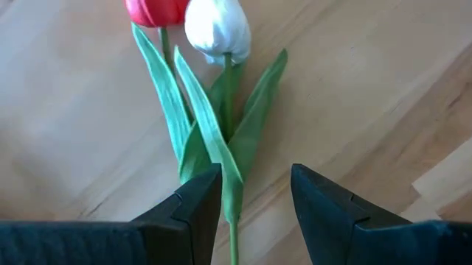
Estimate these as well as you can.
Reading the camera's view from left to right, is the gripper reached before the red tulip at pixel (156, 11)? no
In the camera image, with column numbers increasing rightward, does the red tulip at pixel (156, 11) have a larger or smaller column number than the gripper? smaller
